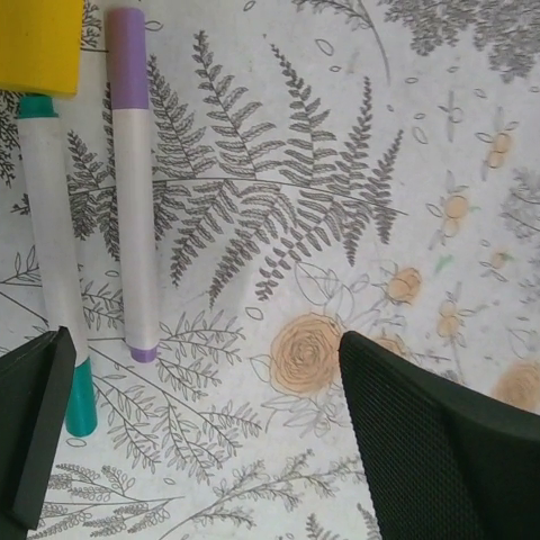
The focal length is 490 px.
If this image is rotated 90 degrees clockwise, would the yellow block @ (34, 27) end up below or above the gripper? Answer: above
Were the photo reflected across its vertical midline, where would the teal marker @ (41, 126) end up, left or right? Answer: right
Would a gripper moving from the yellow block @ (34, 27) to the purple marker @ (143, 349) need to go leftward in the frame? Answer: no
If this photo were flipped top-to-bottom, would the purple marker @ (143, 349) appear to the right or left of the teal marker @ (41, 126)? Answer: right
